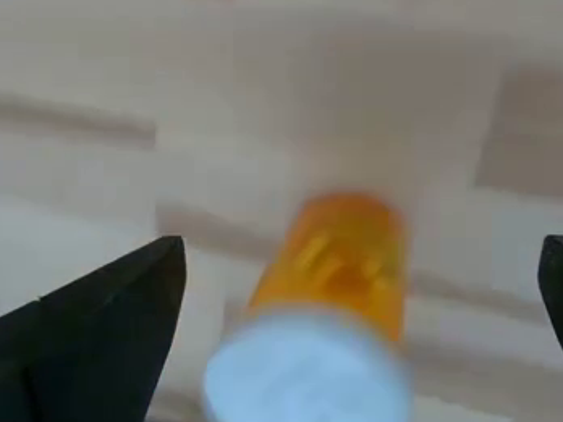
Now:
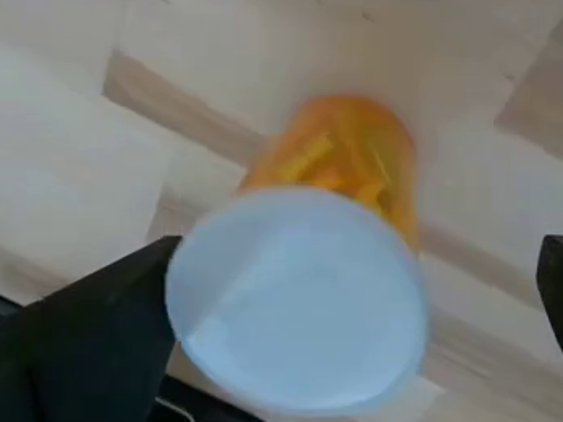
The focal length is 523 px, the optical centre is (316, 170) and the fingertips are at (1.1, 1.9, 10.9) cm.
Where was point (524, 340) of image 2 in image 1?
[533, 353]
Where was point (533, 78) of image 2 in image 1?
[492, 142]
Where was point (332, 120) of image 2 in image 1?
[327, 218]
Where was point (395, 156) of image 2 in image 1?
[383, 235]
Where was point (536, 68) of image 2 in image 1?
[490, 135]
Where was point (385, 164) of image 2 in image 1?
[376, 243]
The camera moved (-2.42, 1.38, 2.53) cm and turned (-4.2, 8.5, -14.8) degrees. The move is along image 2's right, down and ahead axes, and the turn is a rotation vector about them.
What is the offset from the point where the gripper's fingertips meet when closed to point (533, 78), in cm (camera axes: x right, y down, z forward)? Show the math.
Match in image 1: (492, 142)
Lens distortion: small
Without the rotation = (492, 142) rotated by (4.2, -8.5, 14.8) degrees = (416, 140)
Shift in x = 416 − 533 = -117 px
Pixels from centre = 416 − 316 = 100 px
Depth = (focal length × move right − pixels from centre × move ahead) ÷ shift = (523 × (-2.42) − 100 × 2.53) ÷ (-117) = (-1265.66 − 253) ÷ (-117) = -1518.66 ÷ (-117) = 13.0 cm
Right of the camera = (x − centre x) × depth ÷ focal length = (533 − 316) × 13.0 ÷ 523 = 5.4 cm
Down from the camera = (y − centre y) × depth ÷ focal length = (78 − 170) × 13.0 ÷ 523 = -2.3 cm
From the fingertips = (right, down, depth) − fingertips = (5.4, -2.3, 13.0) − (1.1, 1.9, 10.9) = (4.3, -4.2, 2.1) cm
If I closed now, would that point be between the fingertips? no
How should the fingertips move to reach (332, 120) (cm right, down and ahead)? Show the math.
Match in image 1: (327, 218)
Lens distortion: small
Without the rotation = (327, 218) rotated by (4.2, -8.5, 14.8) degrees = (242, 171)
Shift in x = 242 − 332 = -90 px
Pixels from centre = 242 − 316 = -74 px
Depth = (focal length × move right − pixels from centre × move ahead) ÷ shift = (523 × (-2.42) − (-74) × 2.53) ÷ (-90) = (-1265.66 − (-187.22)) ÷ (-90) = -1078.44 ÷ (-90) = 12.0 cm
Right of the camera = (x − centre x) × depth ÷ focal length = (332 − 316) × 12.0 ÷ 523 = 0.4 cm
Down from the camera = (y − centre y) × depth ÷ focal length = (120 − 170) × 12.0 ÷ 523 = -1.1 cm
From the fingertips = (right, down, depth) − fingertips = (0.4, -1.1, 12.0) − (1.1, 1.9, 10.9) = (-0.7, -3.0, 1.1) cm
If I closed now, would that point be between the fingertips? no
